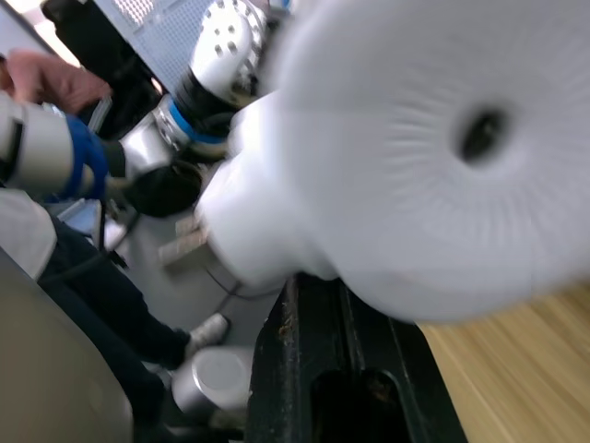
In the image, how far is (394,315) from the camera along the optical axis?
60 millimetres

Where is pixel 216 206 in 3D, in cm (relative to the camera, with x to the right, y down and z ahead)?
(-1.5, -0.2, 7.0)

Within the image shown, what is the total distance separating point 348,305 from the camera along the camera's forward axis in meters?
0.066

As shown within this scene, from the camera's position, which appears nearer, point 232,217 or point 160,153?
point 232,217

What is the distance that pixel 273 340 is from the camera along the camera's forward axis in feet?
0.212

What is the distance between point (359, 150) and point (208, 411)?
0.427m

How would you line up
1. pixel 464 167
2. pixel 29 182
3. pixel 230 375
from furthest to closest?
pixel 230 375
pixel 29 182
pixel 464 167

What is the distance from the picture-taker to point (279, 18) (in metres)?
0.245

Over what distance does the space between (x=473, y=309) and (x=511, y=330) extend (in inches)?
12.24

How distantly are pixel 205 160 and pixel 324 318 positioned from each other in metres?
0.286

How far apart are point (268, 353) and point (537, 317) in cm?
33.6

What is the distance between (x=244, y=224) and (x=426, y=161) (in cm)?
3.3

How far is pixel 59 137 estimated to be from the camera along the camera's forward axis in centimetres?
28.8

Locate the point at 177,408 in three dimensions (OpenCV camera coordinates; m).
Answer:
(-0.136, 0.219, 0.416)

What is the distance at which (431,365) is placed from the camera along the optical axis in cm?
6.0

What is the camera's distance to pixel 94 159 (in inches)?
12.02

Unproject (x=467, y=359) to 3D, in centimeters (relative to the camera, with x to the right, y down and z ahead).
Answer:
(15.3, 12.4, 31.7)

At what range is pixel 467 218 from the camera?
58 mm

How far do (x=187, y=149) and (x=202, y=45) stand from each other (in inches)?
3.41

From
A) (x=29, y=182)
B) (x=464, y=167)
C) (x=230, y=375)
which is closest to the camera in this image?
(x=464, y=167)

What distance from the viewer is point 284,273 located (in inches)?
2.71

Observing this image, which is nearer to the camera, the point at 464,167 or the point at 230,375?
the point at 464,167

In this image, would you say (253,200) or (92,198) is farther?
(92,198)
